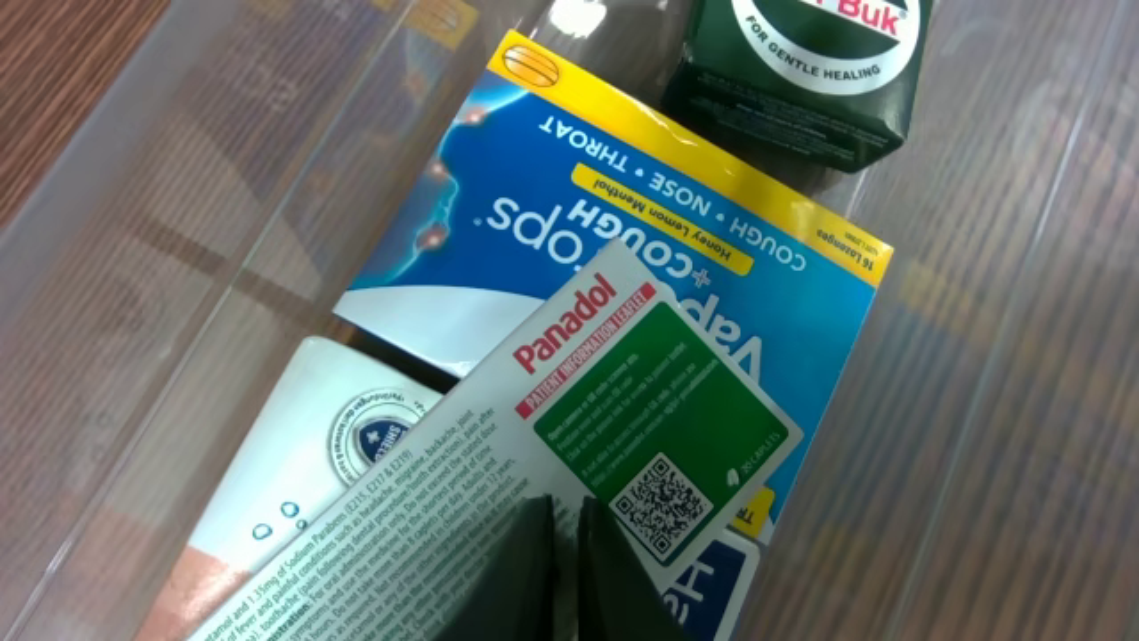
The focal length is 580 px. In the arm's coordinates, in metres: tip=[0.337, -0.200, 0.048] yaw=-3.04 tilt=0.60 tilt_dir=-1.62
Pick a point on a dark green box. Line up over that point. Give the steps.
Dark green box: at (796, 73)
Where the gripper would land: (543, 477)
Error right in the picture ≈ 0.061 m
Error up in the picture ≈ 0.104 m
Picture right, in the arm's axes = (cos(yaw), sin(yaw)) = (cos(-3.04), sin(-3.04)) = (-0.995, -0.101)
Picture up, in the arm's axes = (-sin(yaw), cos(yaw)) = (0.101, -0.995)
Move = error right * picture right + error up * picture up = 0.061 * (-0.995, -0.101) + 0.104 * (0.101, -0.995) = (-0.050, -0.110) m
Target = tip + move = (0.337, -0.200) + (-0.050, -0.110) = (0.287, -0.310) m
Length of the move = sqrt((-0.050)^2 + (-0.110)^2) = 0.121 m
Lined up to begin with (within 0.02 m)? 0.121 >= 0.02, so no
